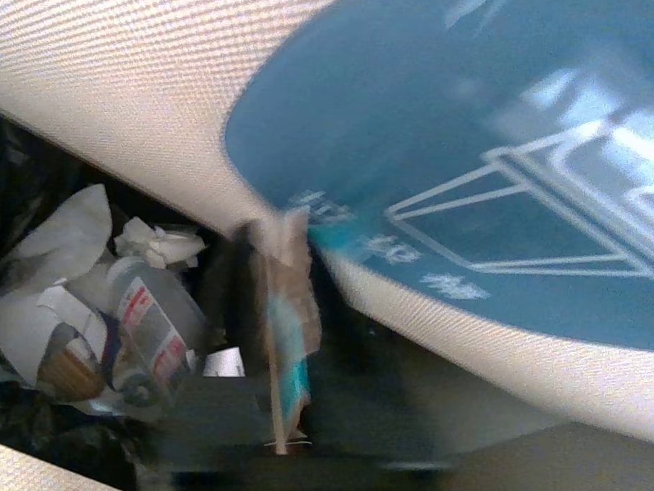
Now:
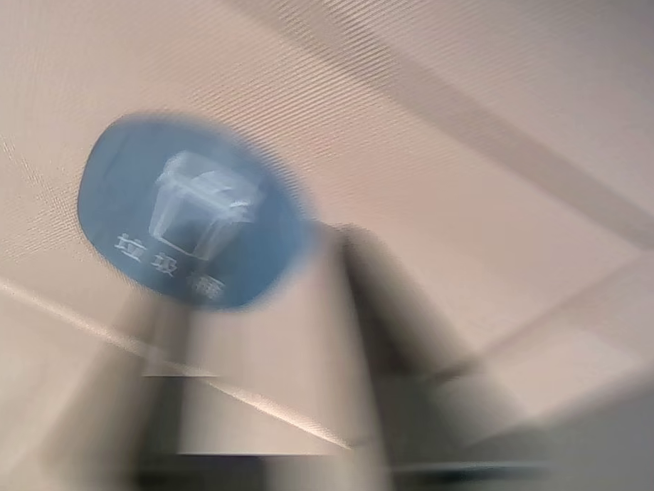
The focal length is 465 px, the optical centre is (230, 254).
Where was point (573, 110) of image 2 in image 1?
out of view
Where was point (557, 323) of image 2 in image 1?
out of view
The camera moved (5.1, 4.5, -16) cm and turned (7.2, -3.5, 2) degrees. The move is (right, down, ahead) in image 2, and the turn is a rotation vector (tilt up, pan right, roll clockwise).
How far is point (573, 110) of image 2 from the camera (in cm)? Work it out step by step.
Match in image 1: out of view, so can't triangulate
Estimated depth ≈ 14.4 cm
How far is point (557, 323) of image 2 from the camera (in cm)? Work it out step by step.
Match in image 1: out of view, so can't triangulate
Estimated depth ≈ 19.8 cm
